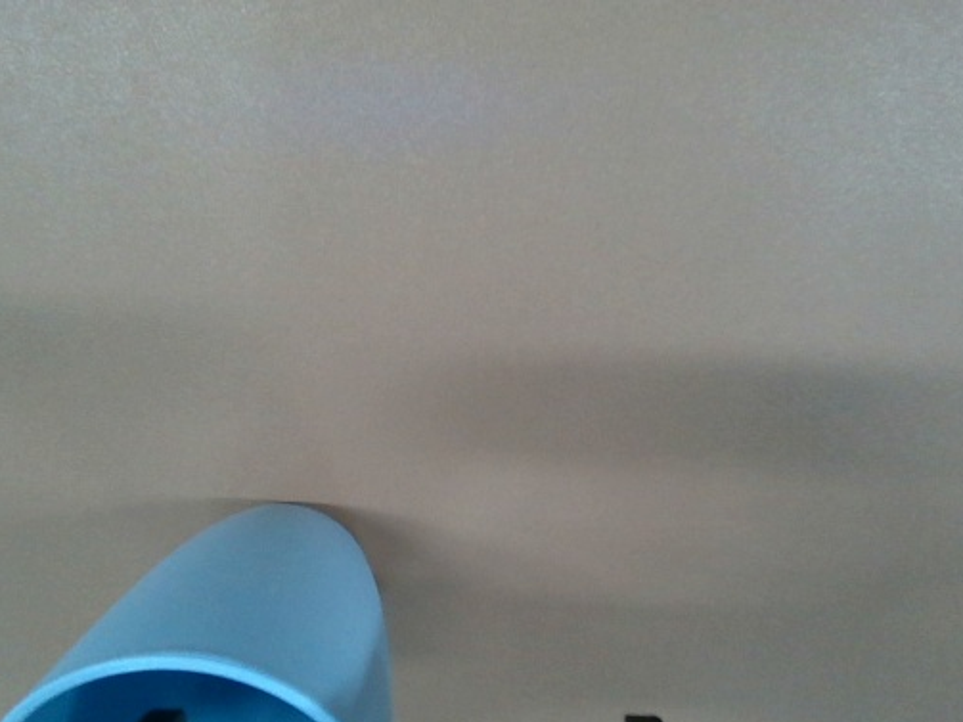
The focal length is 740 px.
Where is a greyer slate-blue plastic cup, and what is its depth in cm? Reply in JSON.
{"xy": [253, 632], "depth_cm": 14.2}
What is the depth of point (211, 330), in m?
0.214
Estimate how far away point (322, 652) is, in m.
0.148
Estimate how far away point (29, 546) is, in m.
0.237
